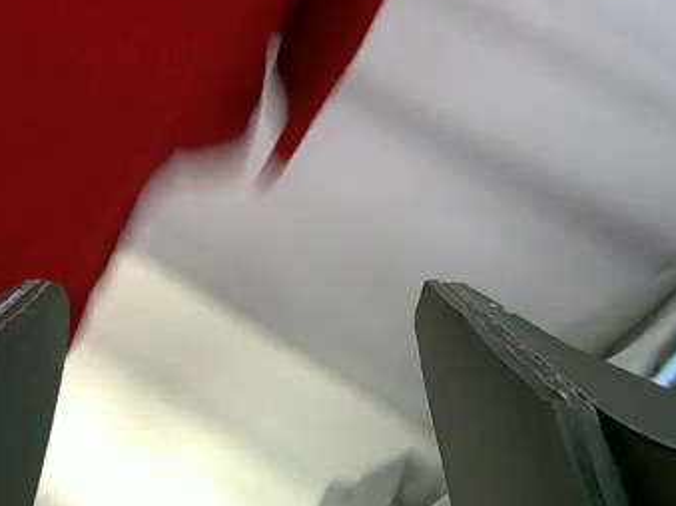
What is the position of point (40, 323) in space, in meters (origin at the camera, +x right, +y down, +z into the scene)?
(-0.051, 0.012, 0.131)

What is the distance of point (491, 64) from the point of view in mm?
587

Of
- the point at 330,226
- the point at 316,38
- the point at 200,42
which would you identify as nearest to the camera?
the point at 200,42

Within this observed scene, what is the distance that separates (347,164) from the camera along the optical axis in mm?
670

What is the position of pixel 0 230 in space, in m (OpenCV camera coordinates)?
(-0.157, -0.010, 0.350)

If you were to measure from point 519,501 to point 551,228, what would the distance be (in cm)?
56.6

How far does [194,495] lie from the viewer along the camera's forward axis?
0.618 meters

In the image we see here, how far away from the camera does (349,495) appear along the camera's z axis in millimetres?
658

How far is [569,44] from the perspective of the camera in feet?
1.847

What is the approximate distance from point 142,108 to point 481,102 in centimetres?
34.6

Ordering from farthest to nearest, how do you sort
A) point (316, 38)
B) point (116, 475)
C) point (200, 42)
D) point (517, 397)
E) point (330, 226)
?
point (330, 226)
point (116, 475)
point (316, 38)
point (200, 42)
point (517, 397)

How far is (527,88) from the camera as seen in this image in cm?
58.9

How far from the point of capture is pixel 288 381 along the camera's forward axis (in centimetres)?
73.5

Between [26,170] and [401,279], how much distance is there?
0.437 m

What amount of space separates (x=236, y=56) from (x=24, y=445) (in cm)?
23.1

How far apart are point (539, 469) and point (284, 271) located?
66.6 centimetres

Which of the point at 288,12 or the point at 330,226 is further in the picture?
the point at 330,226

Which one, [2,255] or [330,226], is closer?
[2,255]

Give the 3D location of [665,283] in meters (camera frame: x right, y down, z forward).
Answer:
(0.246, 0.022, 0.635)

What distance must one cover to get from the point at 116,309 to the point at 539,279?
36.8 cm

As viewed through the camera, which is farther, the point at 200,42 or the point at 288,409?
the point at 288,409

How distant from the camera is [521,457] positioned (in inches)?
3.96

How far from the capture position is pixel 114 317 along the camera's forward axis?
0.698 metres
